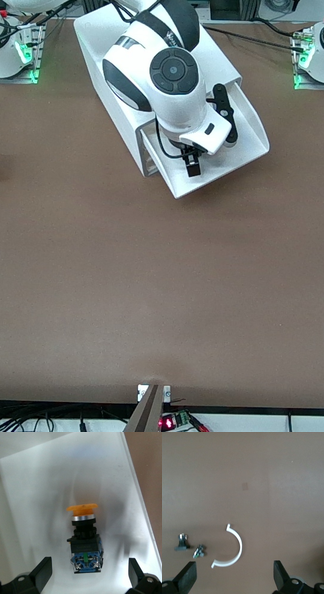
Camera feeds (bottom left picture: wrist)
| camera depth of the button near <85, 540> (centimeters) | 15 |
